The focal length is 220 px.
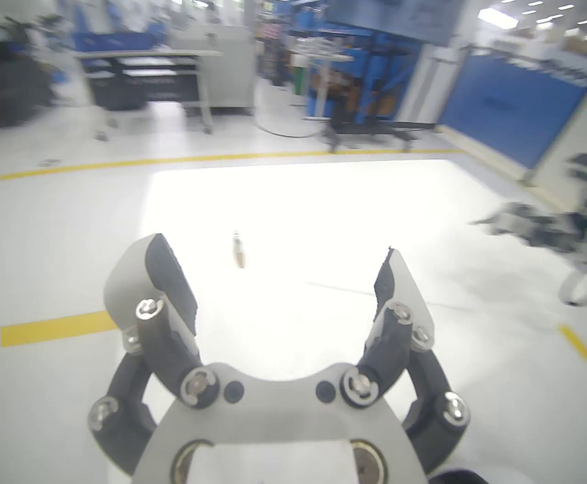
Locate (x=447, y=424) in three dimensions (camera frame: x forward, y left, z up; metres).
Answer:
(0.061, -0.049, -0.055)

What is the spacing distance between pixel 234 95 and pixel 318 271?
346.4cm

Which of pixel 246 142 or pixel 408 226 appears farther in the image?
pixel 246 142

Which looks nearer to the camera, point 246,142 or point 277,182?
point 277,182

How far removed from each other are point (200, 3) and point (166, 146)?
2.30m

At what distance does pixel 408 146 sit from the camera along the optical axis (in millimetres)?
2594

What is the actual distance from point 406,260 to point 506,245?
30.4cm

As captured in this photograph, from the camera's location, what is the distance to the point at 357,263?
0.41 m

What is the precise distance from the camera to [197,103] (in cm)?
248.3

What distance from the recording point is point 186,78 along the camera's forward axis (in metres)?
2.25

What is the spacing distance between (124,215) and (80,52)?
1.66 metres

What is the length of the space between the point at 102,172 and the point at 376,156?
9.004ft

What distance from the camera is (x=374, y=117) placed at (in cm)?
278.0

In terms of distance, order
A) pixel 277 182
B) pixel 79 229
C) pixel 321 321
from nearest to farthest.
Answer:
pixel 321 321 < pixel 277 182 < pixel 79 229

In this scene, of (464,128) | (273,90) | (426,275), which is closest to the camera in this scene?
(426,275)

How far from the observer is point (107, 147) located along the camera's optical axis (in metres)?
2.10

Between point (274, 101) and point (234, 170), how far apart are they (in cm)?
392.5

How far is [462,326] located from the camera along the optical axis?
341 mm

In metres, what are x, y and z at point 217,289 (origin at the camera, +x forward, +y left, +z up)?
(0.353, 0.109, -0.078)

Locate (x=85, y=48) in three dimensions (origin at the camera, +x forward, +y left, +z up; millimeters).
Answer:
(1693, 1753, 1687)

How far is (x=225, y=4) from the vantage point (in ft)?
9.81

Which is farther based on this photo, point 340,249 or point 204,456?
point 340,249

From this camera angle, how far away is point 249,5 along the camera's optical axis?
2890 millimetres
